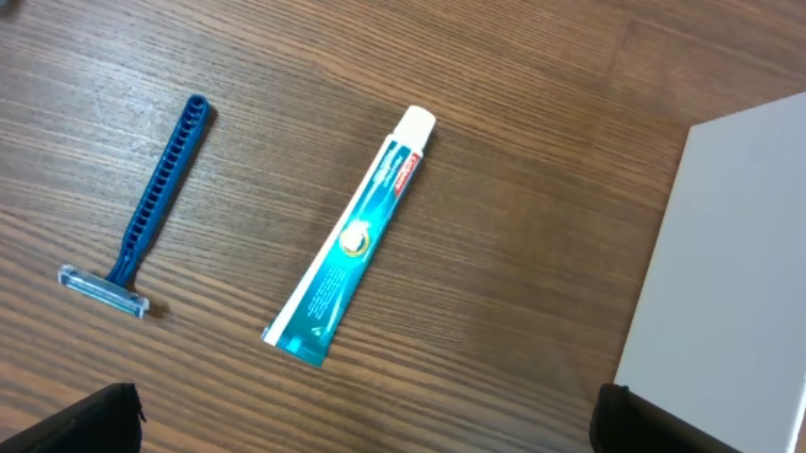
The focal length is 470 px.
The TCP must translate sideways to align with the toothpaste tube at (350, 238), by 0.9 centimeters left.
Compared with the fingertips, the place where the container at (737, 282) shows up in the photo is higher.
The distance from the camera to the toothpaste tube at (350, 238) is 23.8 centimeters.
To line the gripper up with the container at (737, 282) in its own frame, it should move 16.9 centimeters right and 3.9 centimeters down.
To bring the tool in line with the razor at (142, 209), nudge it left.
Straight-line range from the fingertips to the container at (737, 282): 20.7 centimeters.
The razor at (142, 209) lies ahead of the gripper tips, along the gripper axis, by 14.6 centimeters.
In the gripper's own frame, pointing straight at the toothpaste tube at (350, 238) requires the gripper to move down.
